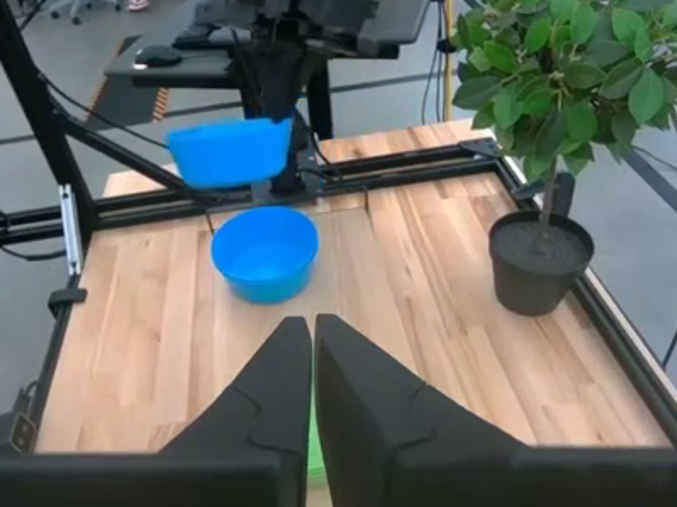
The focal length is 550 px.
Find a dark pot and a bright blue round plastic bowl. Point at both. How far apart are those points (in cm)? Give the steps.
Dark pot: at (538, 273), depth ~ 65.1 cm
Bright blue round plastic bowl: at (267, 239), depth ~ 64.4 cm
Offset in the image plane ~ 32.5 cm
Depth offset = 65.1 - 64.4 = 0.7 cm
Straight-line distance = sqrt(offset in the image plane**2 + depth offset**2) = sqrt(32.5**2 + 0.7**2) = 32.5 cm
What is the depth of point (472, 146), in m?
0.984
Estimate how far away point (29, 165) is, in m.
2.830
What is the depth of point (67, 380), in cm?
75.5
